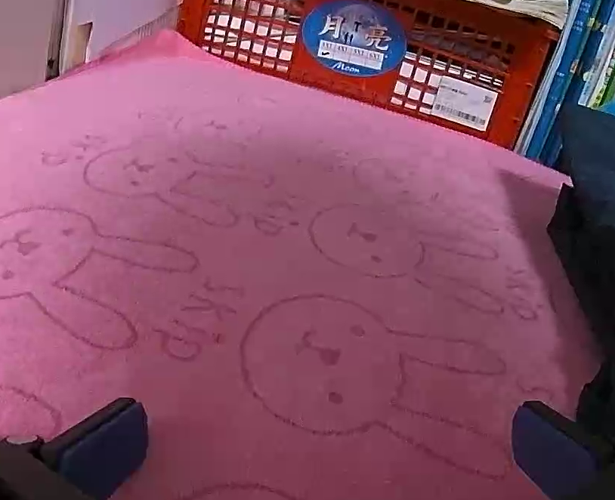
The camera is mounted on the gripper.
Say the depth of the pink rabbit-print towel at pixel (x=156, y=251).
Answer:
230 millimeters.
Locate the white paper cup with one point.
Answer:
This photo doesn't show any white paper cup.
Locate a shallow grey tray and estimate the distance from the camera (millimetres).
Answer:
I'd need a view that shows the shallow grey tray, and this one doesn't.
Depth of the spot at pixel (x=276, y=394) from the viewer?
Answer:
177 millimeters.
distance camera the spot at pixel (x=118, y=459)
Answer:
119 millimeters.
